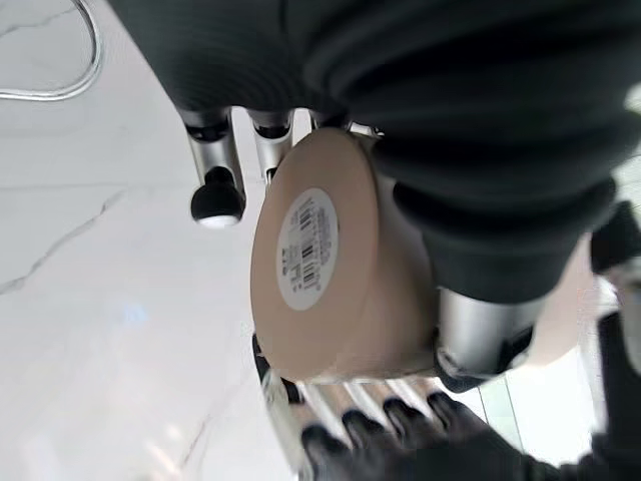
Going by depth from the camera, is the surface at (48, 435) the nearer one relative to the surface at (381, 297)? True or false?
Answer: False
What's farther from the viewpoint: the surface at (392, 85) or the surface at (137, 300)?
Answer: The surface at (137, 300)
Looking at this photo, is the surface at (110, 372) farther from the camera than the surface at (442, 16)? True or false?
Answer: True
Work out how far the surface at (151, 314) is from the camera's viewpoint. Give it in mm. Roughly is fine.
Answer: 618 mm
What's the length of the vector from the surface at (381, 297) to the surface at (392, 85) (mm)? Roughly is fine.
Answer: 48 mm
